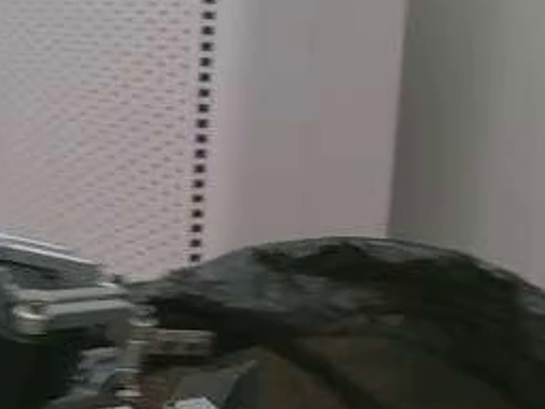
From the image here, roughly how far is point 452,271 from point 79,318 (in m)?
0.135

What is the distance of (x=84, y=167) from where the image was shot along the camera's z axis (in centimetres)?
89.9

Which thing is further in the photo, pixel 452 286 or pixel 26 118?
pixel 26 118

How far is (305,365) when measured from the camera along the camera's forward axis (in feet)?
1.089

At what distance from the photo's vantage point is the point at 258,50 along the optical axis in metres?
0.779

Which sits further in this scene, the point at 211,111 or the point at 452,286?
the point at 211,111

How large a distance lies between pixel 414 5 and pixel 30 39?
1.846 feet

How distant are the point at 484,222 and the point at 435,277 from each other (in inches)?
35.04

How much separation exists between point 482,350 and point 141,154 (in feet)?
1.870

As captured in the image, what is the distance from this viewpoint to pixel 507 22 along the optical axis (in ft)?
3.689

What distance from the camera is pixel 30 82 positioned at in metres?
0.959

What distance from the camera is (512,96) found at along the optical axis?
1.129 metres

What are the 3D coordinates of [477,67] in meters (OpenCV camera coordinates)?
(0.294, -0.196, 1.163)

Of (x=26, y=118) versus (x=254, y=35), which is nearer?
(x=254, y=35)

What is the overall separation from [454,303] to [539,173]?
2.774 feet

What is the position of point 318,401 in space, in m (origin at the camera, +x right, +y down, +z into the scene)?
(0.019, 0.079, 0.335)

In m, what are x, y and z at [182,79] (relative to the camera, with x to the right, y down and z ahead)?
(-0.081, -0.116, 0.788)

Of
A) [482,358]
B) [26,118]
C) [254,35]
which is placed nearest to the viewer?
[482,358]

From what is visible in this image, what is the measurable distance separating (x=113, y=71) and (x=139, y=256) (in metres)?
0.186

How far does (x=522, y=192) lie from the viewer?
3.694 ft

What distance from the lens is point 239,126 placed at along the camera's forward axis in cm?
77.9

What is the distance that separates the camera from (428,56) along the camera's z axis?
1220mm

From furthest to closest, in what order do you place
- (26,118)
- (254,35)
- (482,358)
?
(26,118) → (254,35) → (482,358)
